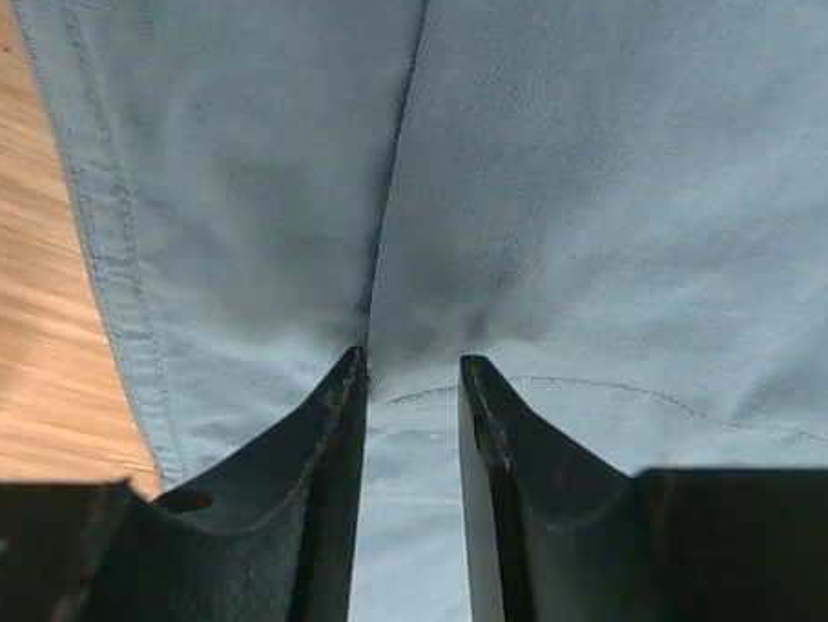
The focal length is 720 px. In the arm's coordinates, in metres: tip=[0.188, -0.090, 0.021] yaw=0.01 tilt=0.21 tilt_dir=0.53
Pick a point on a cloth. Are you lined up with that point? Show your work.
Cloth: pixel (635, 119)
Spot straight below the gripper: (410, 340)
Gap right in the image ≈ 0.039 m
Gap up in the image ≈ 0.052 m
Image right, in the arm's axes = (cos(yaw), sin(yaw)) = (cos(0.01), sin(0.01)) = (1.000, 0.010)
Image up, in the arm's axes = (-sin(yaw), cos(yaw)) = (-0.010, 1.000)
Move = gap right × image right + gap up × image up = 0.039 × (1.000, 0.010) + 0.052 × (-0.010, 1.000) = (0.038, 0.052) m
New position = tip + move = (0.188, -0.090) + (0.038, 0.052) = (0.226, -0.038) m
Length of the move = √(0.038² + 0.052²) = 0.064 m
Lined up (within 0.02 m)? 0.064 ≥ 0.02, so no
